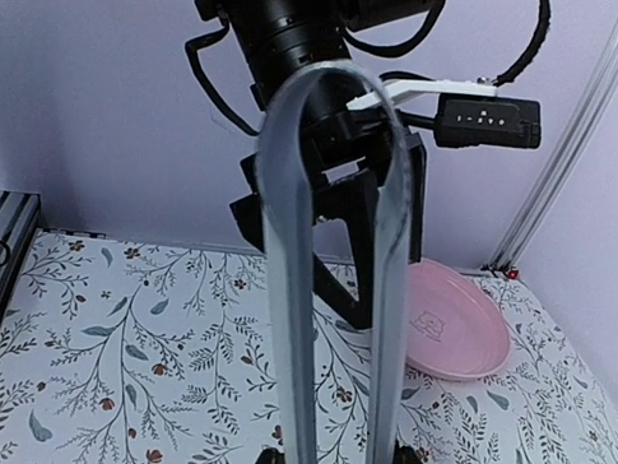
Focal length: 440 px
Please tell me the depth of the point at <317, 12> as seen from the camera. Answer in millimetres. Roughly 216 millimetres
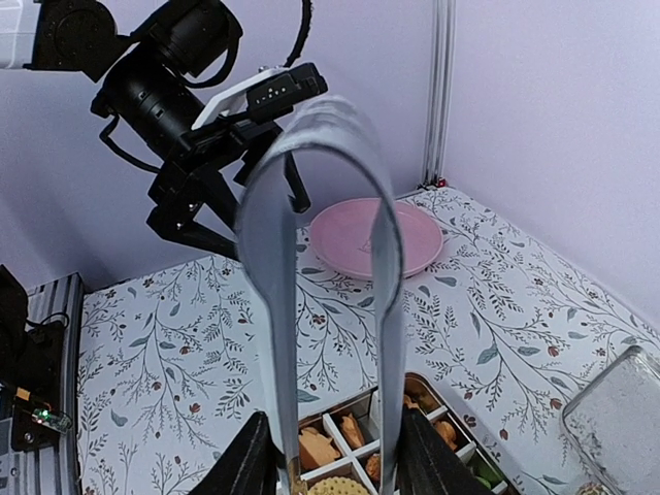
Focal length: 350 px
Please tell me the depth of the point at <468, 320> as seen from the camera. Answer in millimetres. Roughly 404 millimetres
